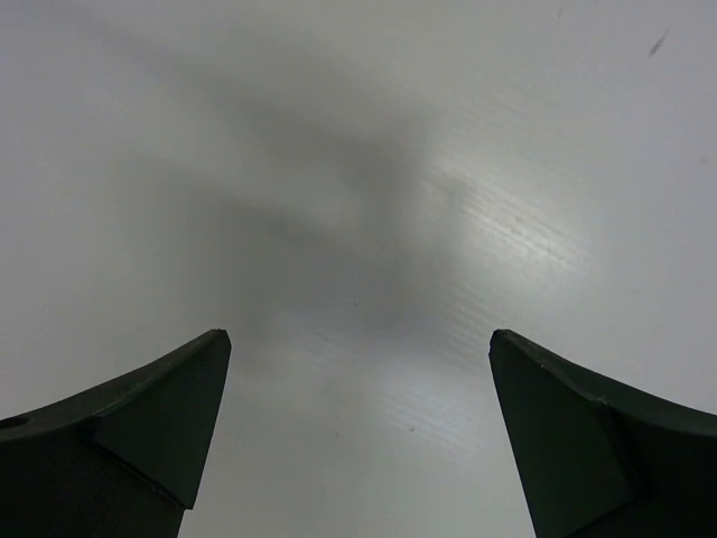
Query: depth from camera for the point at column 38, row 428
Give it in centimeters.
Result: 6.9cm
Query: Find the distance between the point at column 320, row 96 and the point at column 38, row 428. Give it in centimeters.
Result: 17.4cm
Query: distance camera the point at column 143, row 176
Give it in centimeters.
Result: 21.6cm
